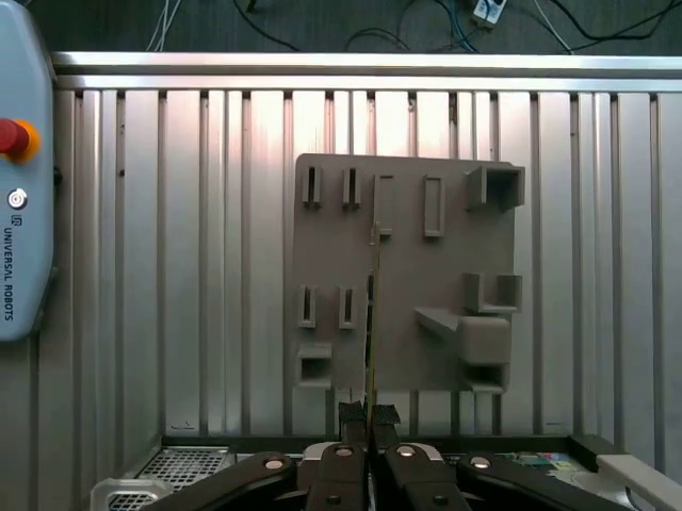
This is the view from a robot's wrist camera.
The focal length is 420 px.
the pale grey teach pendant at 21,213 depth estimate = 35.6 cm.
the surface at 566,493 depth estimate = 9.3 cm.
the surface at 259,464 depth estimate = 10.4 cm.
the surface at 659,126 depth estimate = 40.9 cm.
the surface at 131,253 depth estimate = 39.5 cm.
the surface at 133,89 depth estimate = 39.9 cm.
